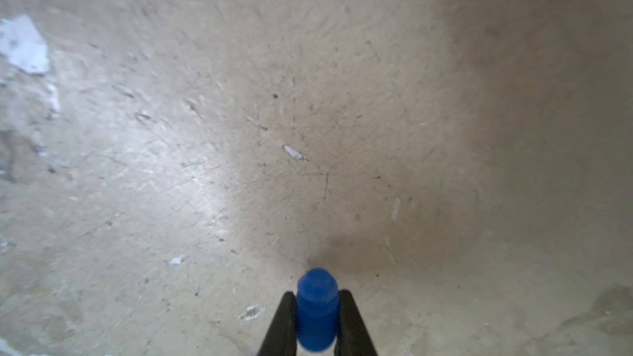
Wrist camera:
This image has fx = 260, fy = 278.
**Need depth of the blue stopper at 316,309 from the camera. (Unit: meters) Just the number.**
0.082

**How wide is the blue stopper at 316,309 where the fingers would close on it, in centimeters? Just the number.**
1.3

